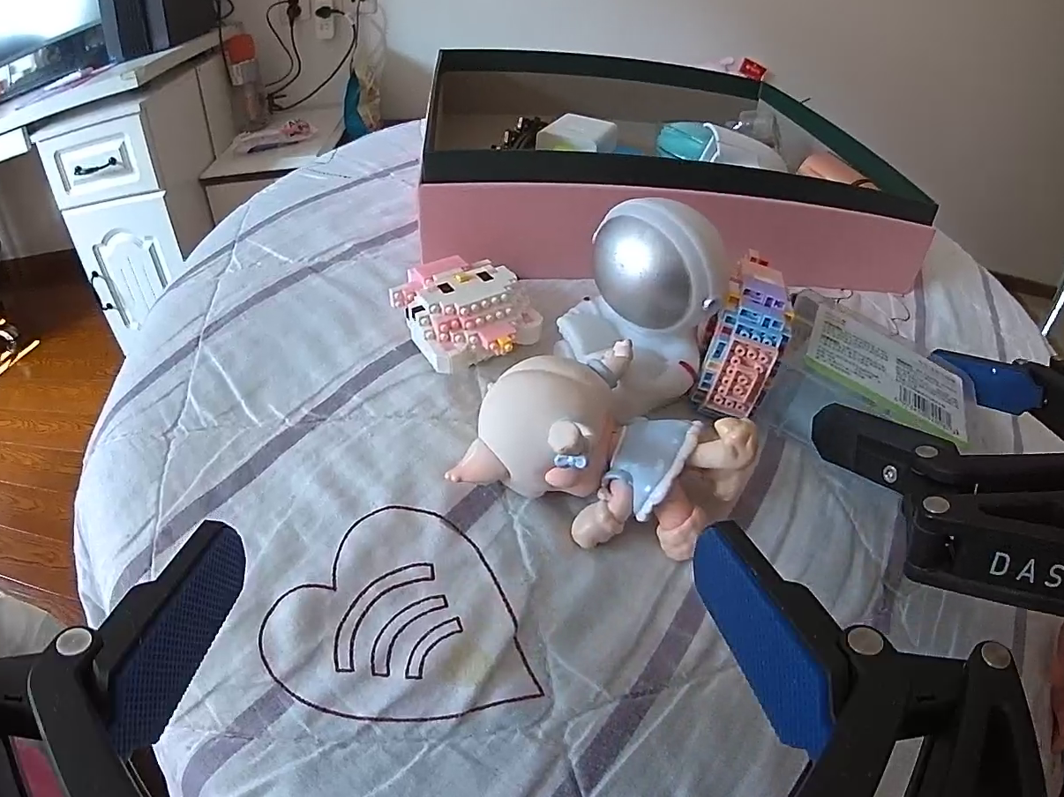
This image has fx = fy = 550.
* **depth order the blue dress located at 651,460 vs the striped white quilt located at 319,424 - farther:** striped white quilt
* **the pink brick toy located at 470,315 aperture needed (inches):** 1.7
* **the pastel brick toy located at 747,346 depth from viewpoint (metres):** 0.147
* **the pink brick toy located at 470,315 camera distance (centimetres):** 18.0
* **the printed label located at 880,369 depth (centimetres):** 14.6
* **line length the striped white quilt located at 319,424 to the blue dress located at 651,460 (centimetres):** 10.2
